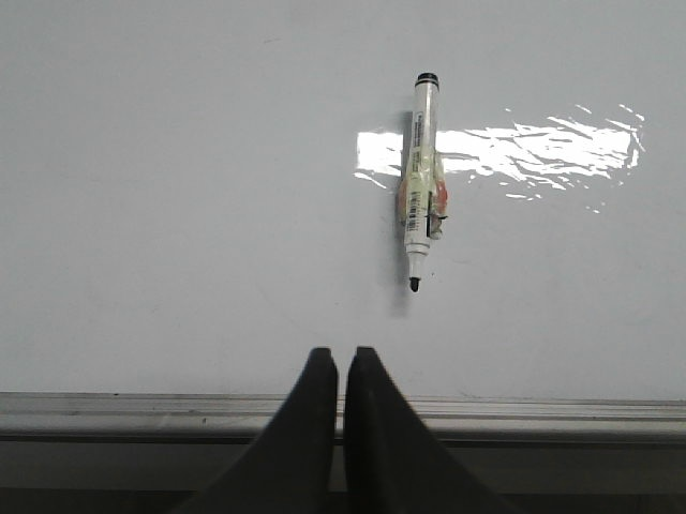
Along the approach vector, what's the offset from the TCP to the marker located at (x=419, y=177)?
19.9 centimetres from the fingertips.
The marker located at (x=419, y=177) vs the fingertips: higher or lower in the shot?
In the shot, the marker located at (x=419, y=177) appears higher than the fingertips.
